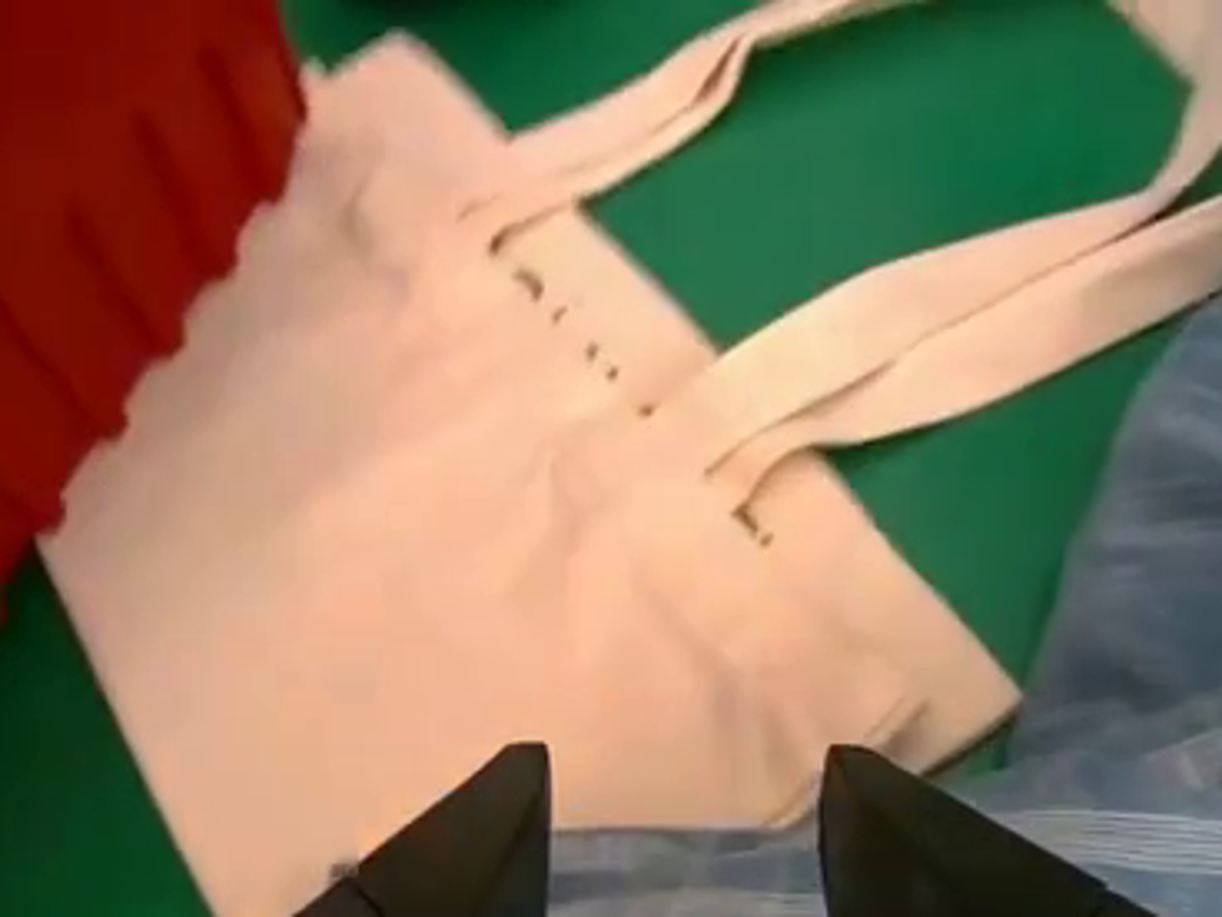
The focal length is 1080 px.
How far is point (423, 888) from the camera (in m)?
0.073
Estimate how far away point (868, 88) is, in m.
0.339
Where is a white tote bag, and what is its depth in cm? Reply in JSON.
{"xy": [459, 529], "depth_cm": 28.4}
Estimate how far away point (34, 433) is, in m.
0.283
